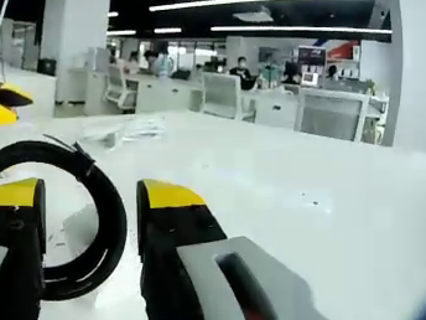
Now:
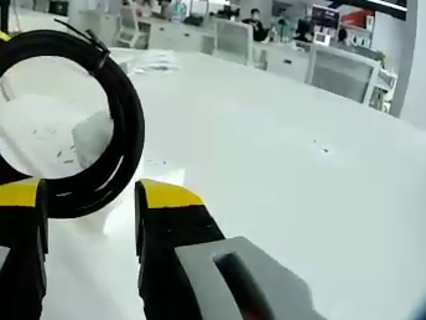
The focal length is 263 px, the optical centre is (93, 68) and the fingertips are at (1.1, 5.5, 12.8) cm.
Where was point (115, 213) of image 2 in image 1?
[104, 292]
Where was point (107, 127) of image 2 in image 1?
[93, 220]
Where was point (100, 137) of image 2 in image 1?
[88, 229]
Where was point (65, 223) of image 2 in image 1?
[58, 305]
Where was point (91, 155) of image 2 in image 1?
[80, 245]
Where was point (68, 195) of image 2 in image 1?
[61, 280]
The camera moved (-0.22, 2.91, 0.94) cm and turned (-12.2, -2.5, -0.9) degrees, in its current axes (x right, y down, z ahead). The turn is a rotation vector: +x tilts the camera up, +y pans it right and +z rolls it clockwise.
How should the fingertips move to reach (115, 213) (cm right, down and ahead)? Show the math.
In image 1: (104, 292)
Lens distortion: too large to triangulate
Depth by eye ≈ 18.3 cm
Right of the camera ≈ 1.7 cm
Down from the camera ≈ 11.3 cm
From the fingertips = (right, down, depth) - fingertips = (1.7, 11.3, 18.3) - (1.1, 5.5, 12.8) = (0.6, 5.8, 5.5) cm
Would closing now pinch that exact spot? no
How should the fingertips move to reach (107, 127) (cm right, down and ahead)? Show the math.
In image 1: (93, 220)
Lens distortion: too large to triangulate
Depth by eye ≈ 15.6 cm
Right of the camera = (x - centre x) × depth / focal length = (107 - 93) × 15.6 / 263 = 0.8 cm
Down from the camera = (y - centre y) × depth / focal length = (127 - 68) × 15.6 / 263 = 3.5 cm
From the fingertips = (right, down, depth) - fingertips = (0.8, 3.5, 15.6) - (1.1, 5.5, 12.8) = (-0.3, -2.0, 2.8) cm
Would closing now pinch that exact spot? no
